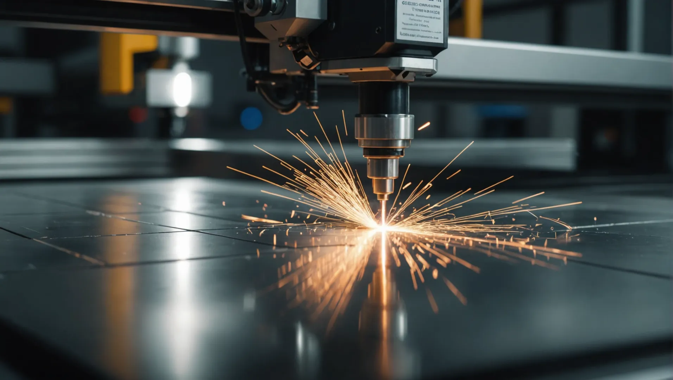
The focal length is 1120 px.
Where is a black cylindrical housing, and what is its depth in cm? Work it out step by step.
Position in the image: (383, 97)
Endpoints: (359, 97), (408, 97)
Size in the image = 408 - 359 = 49 px
Physical size: about 5.3 cm
Depth = focal length * physical size / size in the image = 1120 * 5.3 / 49 = 121.1 cm
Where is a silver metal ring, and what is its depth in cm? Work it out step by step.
Position in the image: (384, 127)
Endpoints: (355, 127), (413, 126)
Size in the image = sqrt((413 - 355)^2 + (127 - 126)^2) = 58 px
Physical size: about 6.1 cm
Depth = focal length * physical size / size in the image = 1120 * 6.1 / 58 = 117.8 cm
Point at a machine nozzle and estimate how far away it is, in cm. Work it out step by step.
Position in the image: (383, 131)
Endpoints: (382, 200), (383, 81)
Size in the image = sqrt((383 - 382)^2 + (200 - 81)^2) = 119 px
Physical size: about 12.5 cm
Depth = focal length * physical size / size in the image = 1120 * 12.5 / 119 = 117.6 cm
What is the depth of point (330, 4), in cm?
115.5
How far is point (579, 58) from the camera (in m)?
1.65
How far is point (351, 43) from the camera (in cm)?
114.0
